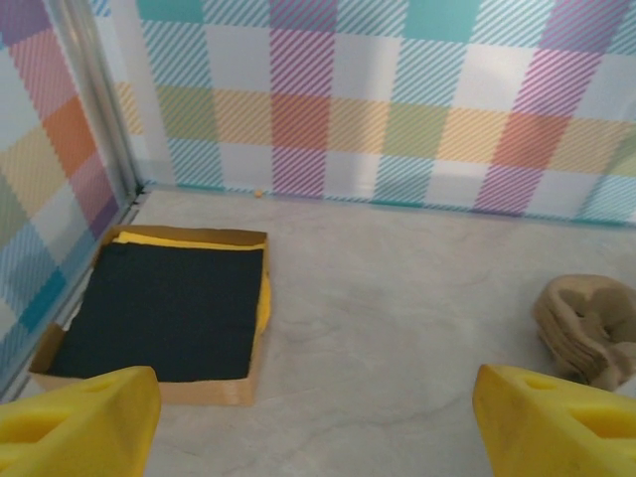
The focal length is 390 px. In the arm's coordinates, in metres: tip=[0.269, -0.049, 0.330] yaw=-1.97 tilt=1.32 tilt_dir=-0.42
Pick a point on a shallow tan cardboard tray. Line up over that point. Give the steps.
Shallow tan cardboard tray: pixel (231, 392)
Going straight down, the gripper lands: below the image
Offset right in the image ≈ -0.058 m
Offset up in the image ≈ 0.143 m
Image right, in the arm's axes = (cos(yaw), sin(yaw)) = (cos(-1.97), sin(-1.97)) = (-0.389, -0.921)
Image up, in the arm's axes = (-sin(yaw), cos(yaw)) = (0.921, -0.389)
Move = offset right * image right + offset up * image up = -0.058 * (-0.389, -0.921) + 0.143 * (0.921, -0.389) = (0.154, -0.002) m
Goal = tip + move = (0.269, -0.049) + (0.154, -0.002) = (0.423, -0.051) m
Length of the move = sqrt(0.154^2 + (-0.002)^2) = 0.154 m
Lined up before the move (within 0.02 m)? 0.154 >= 0.02, so no
